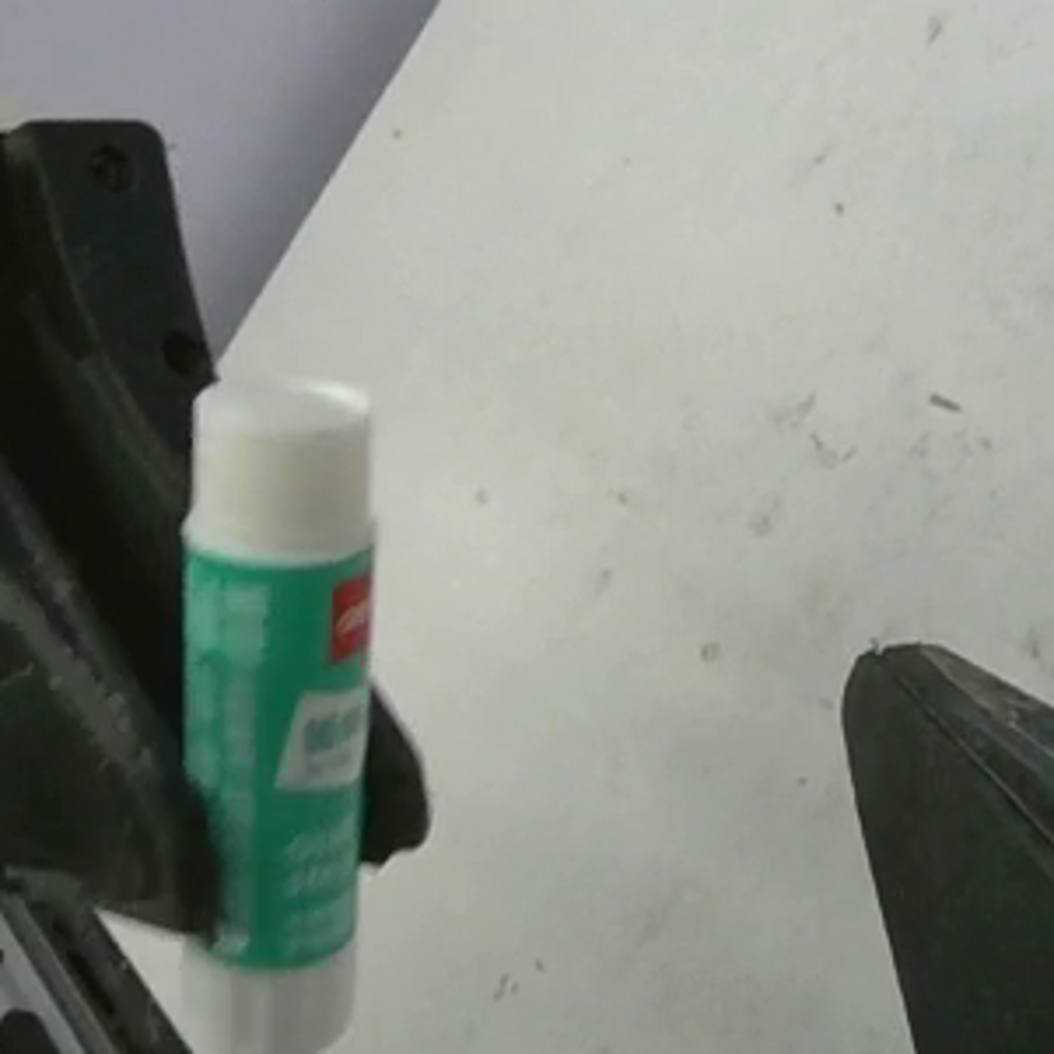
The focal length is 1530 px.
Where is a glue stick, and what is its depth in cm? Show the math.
Position in the image: (278, 705)
Endpoints: (183, 721), (369, 721)
Span in pixels = 369 - 183 = 186 px
Physical span ~ 1.9 cm
Distance = focal length * physical span / span in pixels = 1530 * 1.9 / 186 = 15.6 cm
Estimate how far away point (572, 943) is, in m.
0.49
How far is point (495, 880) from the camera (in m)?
0.53
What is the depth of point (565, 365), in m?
0.61
